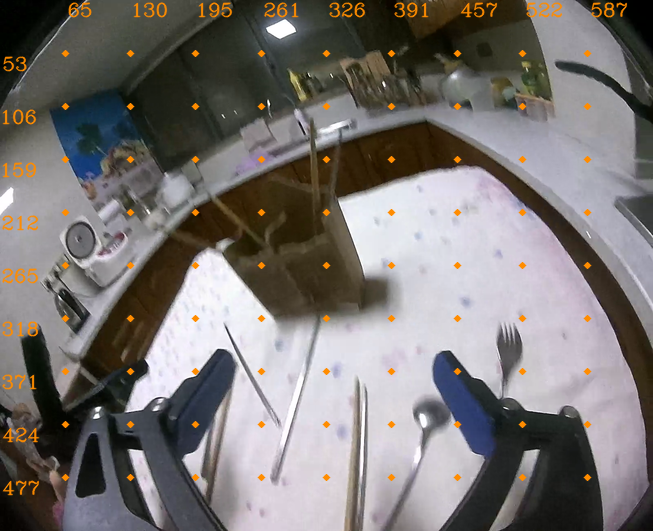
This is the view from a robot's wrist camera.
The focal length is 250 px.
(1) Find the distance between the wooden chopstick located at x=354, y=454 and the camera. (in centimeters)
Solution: 19.6 centimeters
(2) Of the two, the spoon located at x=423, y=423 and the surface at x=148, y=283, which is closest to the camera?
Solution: the spoon located at x=423, y=423
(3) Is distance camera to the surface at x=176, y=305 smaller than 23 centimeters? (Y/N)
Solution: N
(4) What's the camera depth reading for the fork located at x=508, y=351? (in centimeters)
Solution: 20.2 centimeters
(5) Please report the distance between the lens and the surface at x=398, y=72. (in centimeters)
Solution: 107.0 centimeters
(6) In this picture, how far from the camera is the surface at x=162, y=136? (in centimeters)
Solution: 166.4 centimeters
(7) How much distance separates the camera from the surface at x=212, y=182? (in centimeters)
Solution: 169.1 centimeters
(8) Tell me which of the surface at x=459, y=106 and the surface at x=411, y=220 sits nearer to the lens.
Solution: the surface at x=411, y=220
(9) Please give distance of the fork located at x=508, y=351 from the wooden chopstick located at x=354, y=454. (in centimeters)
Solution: 18.3 centimeters
